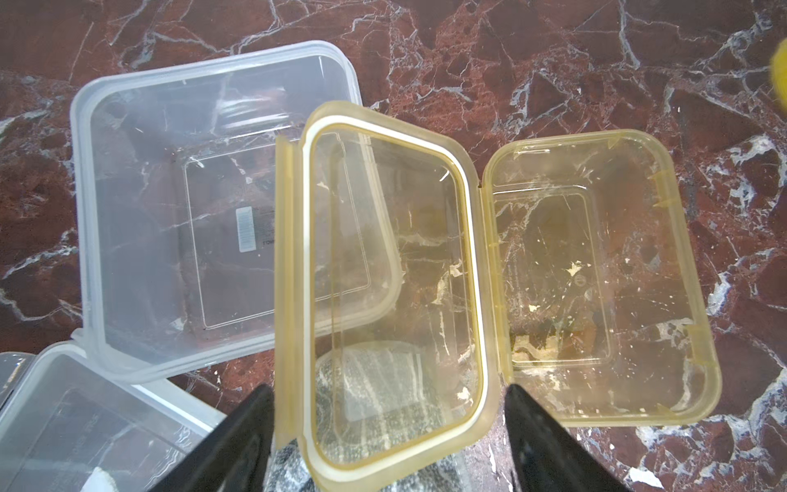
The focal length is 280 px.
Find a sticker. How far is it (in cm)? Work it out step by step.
Position in the image: (247, 241)
Opposite edges: (243, 207), (248, 251)
Size in the image = √((248 − 243)² + (251 − 207)²) = 44 px
True size ≈ 3.6 cm
Depth = focal length × true size ÷ size in the image = 280 × 3.6 ÷ 44 = 22.9 cm
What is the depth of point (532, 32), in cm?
27.8
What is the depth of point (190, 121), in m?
0.220
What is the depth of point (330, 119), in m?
0.137
